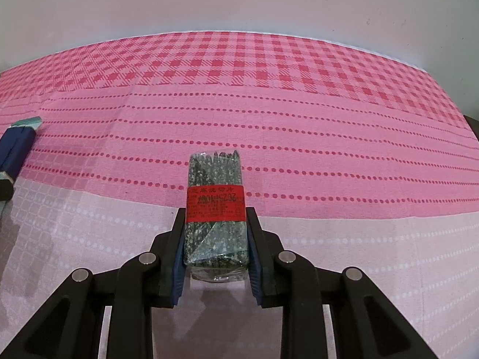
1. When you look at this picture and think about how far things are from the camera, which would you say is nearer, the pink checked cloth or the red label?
the red label
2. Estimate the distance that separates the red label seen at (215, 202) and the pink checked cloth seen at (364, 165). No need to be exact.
0.13 m
